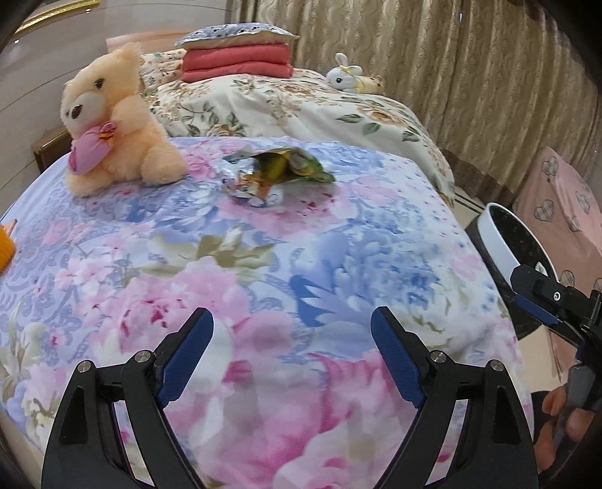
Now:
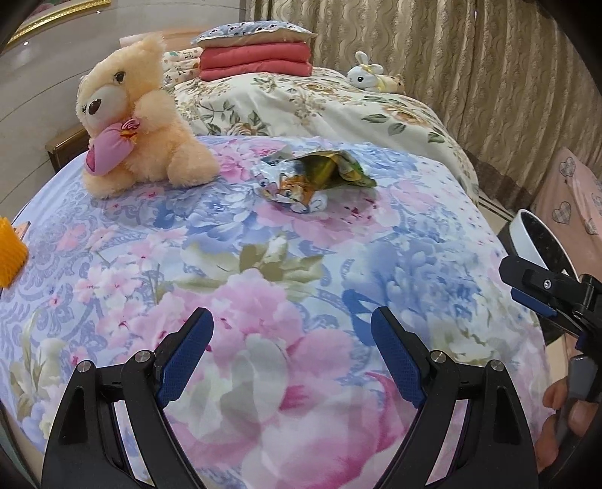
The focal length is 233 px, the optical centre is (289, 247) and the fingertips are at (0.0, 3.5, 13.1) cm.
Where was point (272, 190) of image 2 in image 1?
[231, 186]
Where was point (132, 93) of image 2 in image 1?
[110, 98]
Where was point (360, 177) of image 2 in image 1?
[313, 172]
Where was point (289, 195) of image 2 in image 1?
[246, 190]
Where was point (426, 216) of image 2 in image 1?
[385, 209]
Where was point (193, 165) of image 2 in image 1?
[162, 165]
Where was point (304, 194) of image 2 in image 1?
[261, 189]
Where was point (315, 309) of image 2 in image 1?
[262, 292]
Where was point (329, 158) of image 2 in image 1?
[281, 155]
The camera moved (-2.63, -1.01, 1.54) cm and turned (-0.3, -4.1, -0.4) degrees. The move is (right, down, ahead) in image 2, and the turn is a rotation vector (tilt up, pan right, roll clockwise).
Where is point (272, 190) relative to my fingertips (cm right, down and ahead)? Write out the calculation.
Match in image 1: (231, 186)
Lens distortion: too large to triangulate
Estimated depth ≈ 22.3 cm
Right of the camera = (x - centre x) · depth / focal length = (272 - 289) · 22.3 / 233 = -1.6 cm
Down from the camera = (y - centre y) · depth / focal length = (190 - 247) · 22.3 / 233 = -5.5 cm
Offset = (right, down, depth) - fingertips = (-1.6, -5.5, 22.3) - (0.0, 3.5, 13.1) = (-1.6, -9.0, 9.2) cm
Would closing now pinch that exact spot? no
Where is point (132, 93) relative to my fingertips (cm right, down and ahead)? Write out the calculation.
Match in image 1: (110, 98)
Lens distortion: too large to triangulate
Estimated depth ≈ 16.0 cm
Right of the camera ≈ -16.5 cm
Down from the camera ≈ -16.2 cm
Offset = (right, down, depth) - fingertips = (-16.5, -16.2, 16.0) - (0.0, 3.5, 13.1) = (-16.5, -19.7, 2.9) cm
Would closing now pinch that exact spot? no
